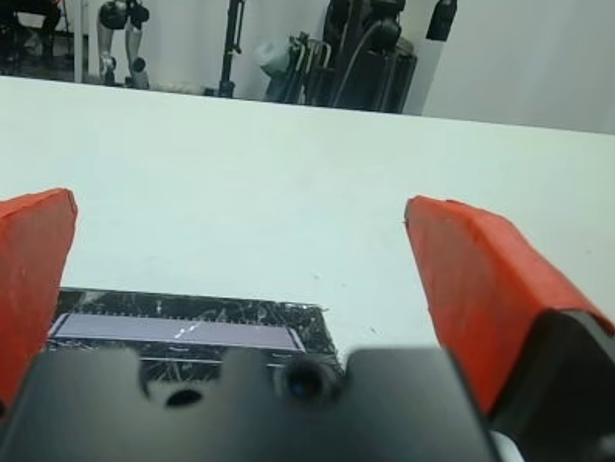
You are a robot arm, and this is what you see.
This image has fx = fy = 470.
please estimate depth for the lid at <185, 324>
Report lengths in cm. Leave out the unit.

16.2

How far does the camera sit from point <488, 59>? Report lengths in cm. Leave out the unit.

247.5

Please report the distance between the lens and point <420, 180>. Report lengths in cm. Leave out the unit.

42.3

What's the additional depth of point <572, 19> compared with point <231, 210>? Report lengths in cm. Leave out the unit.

212.5

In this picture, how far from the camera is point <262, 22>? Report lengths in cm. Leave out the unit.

257.5

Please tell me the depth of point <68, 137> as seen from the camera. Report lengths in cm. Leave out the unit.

36.6

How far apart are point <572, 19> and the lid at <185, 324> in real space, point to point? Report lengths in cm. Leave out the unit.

281.0

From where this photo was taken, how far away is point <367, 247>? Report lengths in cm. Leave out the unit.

29.5

